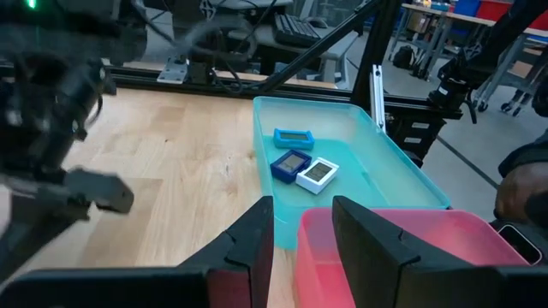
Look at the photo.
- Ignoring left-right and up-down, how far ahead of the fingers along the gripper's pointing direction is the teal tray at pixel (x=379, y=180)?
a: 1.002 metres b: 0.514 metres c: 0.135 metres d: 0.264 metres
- d
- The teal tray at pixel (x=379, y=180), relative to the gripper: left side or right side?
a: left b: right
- b
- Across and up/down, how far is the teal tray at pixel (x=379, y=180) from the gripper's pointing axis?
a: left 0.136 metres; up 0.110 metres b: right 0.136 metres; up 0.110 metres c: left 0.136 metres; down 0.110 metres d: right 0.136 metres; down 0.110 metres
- d
